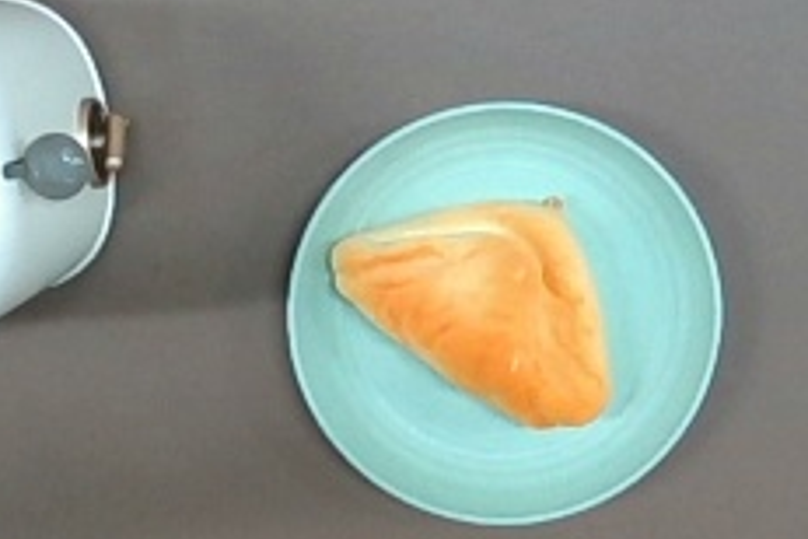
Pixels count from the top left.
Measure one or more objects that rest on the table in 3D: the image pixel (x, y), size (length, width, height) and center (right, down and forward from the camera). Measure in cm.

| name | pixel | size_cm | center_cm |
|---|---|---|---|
| mint green plate | [386, 414] | [19.4, 19.2, 1.9] | [4.6, 2.2, 62.9] |

